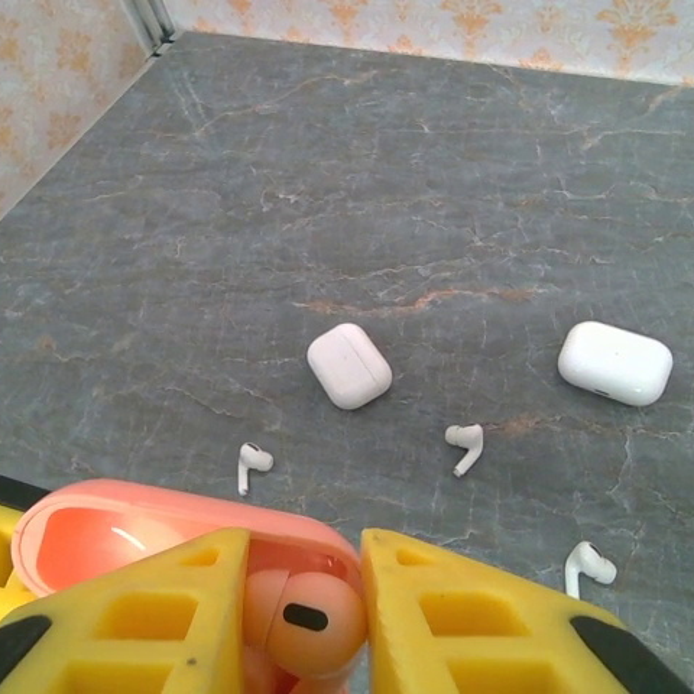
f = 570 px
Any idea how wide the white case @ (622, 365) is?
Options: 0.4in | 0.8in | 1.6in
1.6in
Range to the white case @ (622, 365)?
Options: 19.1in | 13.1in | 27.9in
13.1in
